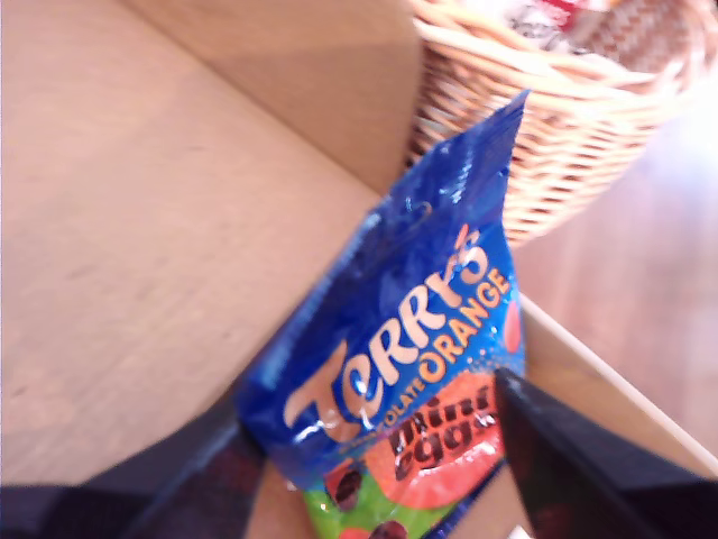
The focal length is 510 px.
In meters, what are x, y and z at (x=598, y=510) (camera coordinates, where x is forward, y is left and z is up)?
(0.083, -0.038, -0.038)

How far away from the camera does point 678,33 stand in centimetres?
21.9

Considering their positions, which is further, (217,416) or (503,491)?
(503,491)

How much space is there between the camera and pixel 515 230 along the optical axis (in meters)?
0.217

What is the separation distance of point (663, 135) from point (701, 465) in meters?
0.281

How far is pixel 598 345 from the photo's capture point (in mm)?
274

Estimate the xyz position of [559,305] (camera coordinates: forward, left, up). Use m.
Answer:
(0.275, -0.104, -0.016)

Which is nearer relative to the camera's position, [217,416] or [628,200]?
[217,416]

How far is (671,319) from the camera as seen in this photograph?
301 mm

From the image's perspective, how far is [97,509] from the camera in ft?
0.207

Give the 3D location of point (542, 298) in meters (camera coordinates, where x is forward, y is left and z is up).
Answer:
(0.274, -0.095, -0.012)

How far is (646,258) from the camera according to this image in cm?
31.4

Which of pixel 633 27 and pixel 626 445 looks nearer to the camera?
pixel 626 445

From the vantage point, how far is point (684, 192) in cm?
35.4

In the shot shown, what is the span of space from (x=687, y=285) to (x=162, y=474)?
1.085 ft

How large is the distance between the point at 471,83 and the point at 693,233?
10.23 inches

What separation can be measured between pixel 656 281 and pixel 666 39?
0.143 m

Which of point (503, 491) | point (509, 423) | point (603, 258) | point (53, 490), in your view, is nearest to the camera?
point (53, 490)

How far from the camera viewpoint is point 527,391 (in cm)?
11.5

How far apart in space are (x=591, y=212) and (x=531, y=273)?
0.071 meters

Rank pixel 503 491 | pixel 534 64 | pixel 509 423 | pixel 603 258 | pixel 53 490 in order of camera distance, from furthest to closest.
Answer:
pixel 603 258, pixel 503 491, pixel 534 64, pixel 509 423, pixel 53 490

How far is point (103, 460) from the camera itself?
12.3cm

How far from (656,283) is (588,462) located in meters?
0.264
